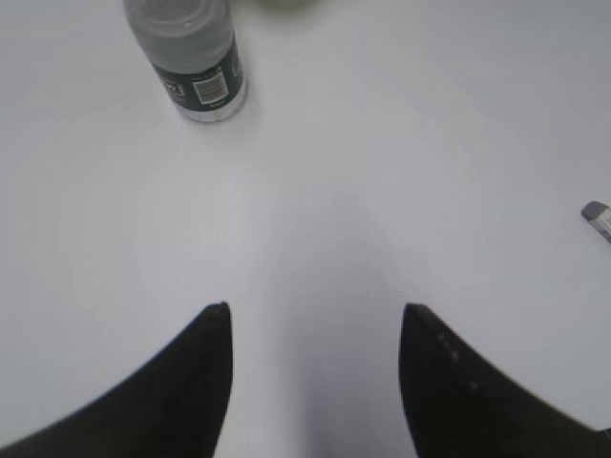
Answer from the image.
So how far away from us is the point at (310,305) in this picture? Report lengths in metres. 0.340 metres
What's the distance to the point at (598,272) from the camera position? Report lengths in metres. 0.350 metres
Estimate how far from the lens the point at (265,220) is. Report lengths in metres. 0.354 metres
